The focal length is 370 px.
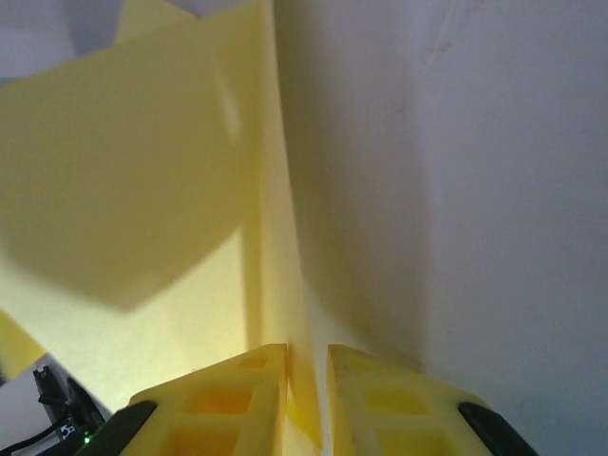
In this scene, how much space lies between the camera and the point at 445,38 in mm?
62

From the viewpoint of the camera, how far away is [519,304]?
0.064m

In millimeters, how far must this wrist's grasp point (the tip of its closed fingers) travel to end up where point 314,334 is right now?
12

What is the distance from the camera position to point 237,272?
119mm

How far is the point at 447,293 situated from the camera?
0.239 feet

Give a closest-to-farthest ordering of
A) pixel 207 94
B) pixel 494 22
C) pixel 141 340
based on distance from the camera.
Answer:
pixel 494 22, pixel 207 94, pixel 141 340

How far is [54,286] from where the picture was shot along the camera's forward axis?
0.105 m

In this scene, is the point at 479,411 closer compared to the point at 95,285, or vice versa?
the point at 479,411

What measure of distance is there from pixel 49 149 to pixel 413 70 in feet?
0.298

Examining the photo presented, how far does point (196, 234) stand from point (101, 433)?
0.210 feet

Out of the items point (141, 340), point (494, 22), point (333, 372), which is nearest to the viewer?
point (494, 22)

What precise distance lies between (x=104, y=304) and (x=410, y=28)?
10.9 centimetres

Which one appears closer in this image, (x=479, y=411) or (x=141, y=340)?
(x=479, y=411)

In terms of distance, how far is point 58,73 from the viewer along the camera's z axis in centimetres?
9.1

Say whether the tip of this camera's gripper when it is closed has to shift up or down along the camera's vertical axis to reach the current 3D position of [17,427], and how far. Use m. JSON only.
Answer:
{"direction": "down", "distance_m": 0.293}

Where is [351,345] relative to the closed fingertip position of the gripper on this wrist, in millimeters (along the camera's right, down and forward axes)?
(11, -4, 2)

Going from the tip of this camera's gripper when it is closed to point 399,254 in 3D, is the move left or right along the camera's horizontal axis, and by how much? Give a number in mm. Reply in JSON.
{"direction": "right", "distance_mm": 19}

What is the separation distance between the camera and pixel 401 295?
0.081 meters

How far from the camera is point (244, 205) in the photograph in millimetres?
112

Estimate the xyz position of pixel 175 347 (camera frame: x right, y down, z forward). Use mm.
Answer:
(-43, 40, 125)

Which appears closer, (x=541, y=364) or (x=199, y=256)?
(x=541, y=364)

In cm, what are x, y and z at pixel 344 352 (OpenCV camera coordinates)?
(1.0, 2.8, 8.4)

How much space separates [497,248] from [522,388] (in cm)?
2.6

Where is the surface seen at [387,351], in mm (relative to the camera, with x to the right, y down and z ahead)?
(20, 29, 88)

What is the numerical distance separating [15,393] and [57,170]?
27.63 inches

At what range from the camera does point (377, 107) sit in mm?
74

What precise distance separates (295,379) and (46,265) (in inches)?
2.98
